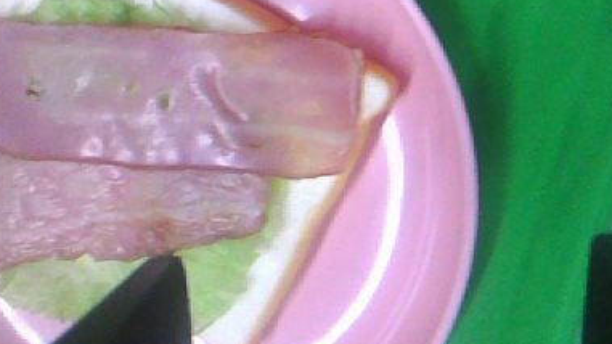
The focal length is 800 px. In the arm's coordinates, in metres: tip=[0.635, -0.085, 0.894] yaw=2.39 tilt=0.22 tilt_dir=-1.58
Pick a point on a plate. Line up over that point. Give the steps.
Plate: at (362, 328)
Going straight down, the gripper lands at: (428, 112)
Offset right in the picture: about -0.020 m
Offset up in the picture: about -0.078 m
Picture right, in the arm's axes = (cos(yaw), sin(yaw)) = (cos(2.39), sin(2.39)) = (-0.731, 0.683)
Picture up, in the arm's axes = (-sin(yaw), cos(yaw)) = (-0.683, -0.731)
Move = offset right * picture right + offset up * picture up = -0.020 * (-0.731, 0.683) + (-0.078) * (-0.683, -0.731) = (0.068, 0.043) m
Goal = tip + move = (0.635, -0.085) + (0.068, 0.043) = (0.703, -0.042) m
Length of the move = sqrt(0.068^2 + 0.043^2) = 0.080 m
Lined up to begin with (within 0.02 m)? 0.080 >= 0.02, so no
